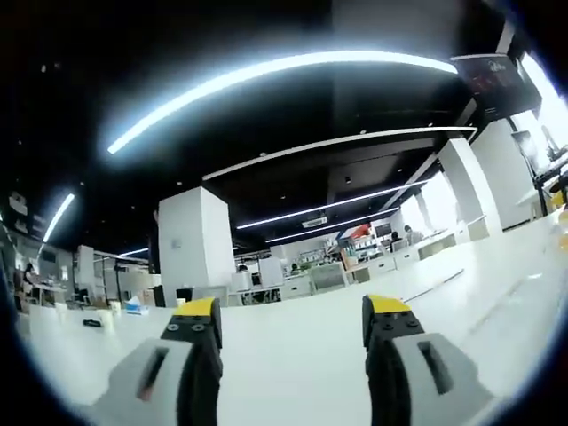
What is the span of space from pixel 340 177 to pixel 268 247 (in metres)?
2.615

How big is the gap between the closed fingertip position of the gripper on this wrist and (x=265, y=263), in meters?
2.483

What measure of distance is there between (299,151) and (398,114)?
1966 mm

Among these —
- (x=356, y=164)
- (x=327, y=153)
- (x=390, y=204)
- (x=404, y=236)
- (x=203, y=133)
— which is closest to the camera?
(x=203, y=133)

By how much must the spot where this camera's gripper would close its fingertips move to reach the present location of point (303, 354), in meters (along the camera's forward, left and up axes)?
(0.164, -0.032, -0.229)

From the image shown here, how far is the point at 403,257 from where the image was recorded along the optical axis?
84.70 inches

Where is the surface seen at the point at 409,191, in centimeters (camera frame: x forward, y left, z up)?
(497.8, -378.0, 64.4)

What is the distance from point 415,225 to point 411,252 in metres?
3.297

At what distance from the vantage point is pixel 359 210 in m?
5.175

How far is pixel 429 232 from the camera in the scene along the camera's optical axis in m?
4.372

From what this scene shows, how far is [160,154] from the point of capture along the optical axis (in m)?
2.315

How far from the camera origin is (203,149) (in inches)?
100.72

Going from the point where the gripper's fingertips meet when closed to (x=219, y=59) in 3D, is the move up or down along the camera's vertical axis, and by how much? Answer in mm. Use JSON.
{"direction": "up", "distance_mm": 1642}

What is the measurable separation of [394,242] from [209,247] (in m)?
3.921

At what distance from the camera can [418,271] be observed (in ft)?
2.397

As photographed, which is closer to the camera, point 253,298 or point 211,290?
point 211,290

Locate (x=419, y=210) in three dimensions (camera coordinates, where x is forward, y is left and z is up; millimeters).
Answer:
(4848, -4086, 33)

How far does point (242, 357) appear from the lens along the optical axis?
0.998 ft

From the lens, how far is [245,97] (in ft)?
6.463

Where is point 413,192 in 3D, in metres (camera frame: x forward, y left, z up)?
(4.994, -3.946, 0.625)

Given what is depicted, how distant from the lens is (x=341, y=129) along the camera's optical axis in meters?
2.820

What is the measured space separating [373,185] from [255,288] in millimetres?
4061

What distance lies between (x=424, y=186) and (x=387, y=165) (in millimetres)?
2093

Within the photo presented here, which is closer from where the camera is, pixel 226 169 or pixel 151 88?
pixel 151 88

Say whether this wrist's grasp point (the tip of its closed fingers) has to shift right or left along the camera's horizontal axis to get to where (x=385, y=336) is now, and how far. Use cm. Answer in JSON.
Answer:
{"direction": "right", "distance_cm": 4.4}

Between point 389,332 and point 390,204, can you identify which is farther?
point 390,204

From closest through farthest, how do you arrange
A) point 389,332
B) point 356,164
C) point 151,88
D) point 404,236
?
point 389,332 < point 151,88 < point 356,164 < point 404,236
